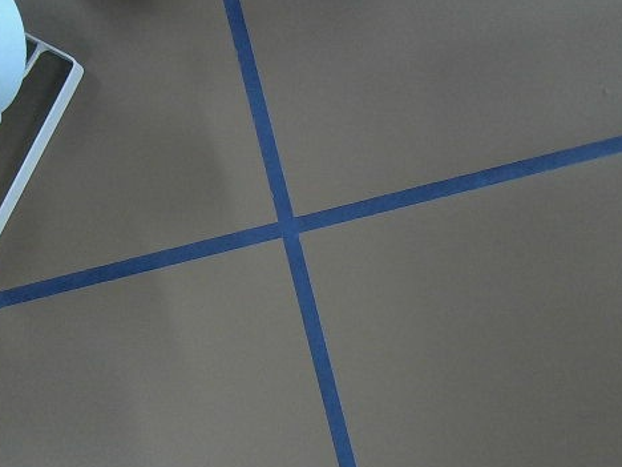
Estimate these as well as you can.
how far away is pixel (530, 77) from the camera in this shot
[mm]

388 mm.

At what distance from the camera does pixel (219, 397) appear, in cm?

37.0 cm.

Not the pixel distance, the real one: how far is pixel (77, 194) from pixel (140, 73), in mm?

84 mm.

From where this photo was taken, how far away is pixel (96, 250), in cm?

37.3 cm.

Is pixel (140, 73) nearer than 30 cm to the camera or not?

No.

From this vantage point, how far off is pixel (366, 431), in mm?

371 mm.

